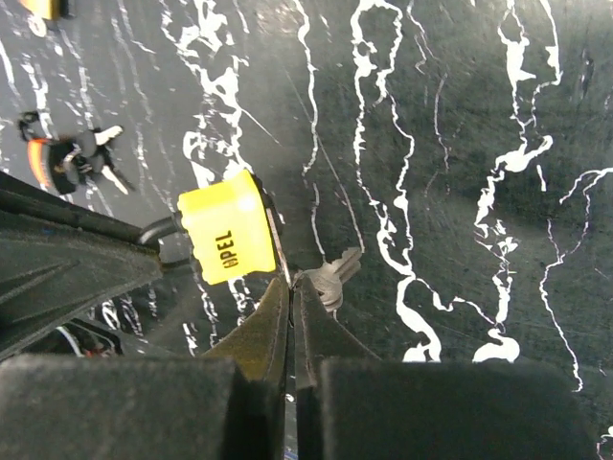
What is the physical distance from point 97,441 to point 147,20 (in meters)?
0.286

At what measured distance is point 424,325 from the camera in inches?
9.24

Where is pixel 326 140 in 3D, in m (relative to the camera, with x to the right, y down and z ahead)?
(0.010, -0.048, 0.223)

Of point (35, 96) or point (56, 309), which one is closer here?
point (56, 309)

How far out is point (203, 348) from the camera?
1.220ft

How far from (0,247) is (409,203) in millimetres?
176

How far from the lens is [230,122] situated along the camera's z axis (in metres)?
0.254

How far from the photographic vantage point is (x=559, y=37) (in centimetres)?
15.4

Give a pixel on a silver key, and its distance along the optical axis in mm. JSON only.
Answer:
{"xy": [329, 279], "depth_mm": 247}

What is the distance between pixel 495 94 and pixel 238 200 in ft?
0.378

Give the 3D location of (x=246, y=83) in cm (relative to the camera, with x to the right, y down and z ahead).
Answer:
(-3.4, -8.3, 23.7)

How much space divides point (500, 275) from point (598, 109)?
0.082 metres

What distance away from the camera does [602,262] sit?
0.573ft

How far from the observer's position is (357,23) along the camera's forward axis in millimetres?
191

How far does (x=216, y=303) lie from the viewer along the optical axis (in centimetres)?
33.5

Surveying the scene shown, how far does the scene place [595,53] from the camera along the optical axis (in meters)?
0.151

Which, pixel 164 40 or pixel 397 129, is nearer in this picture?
pixel 397 129
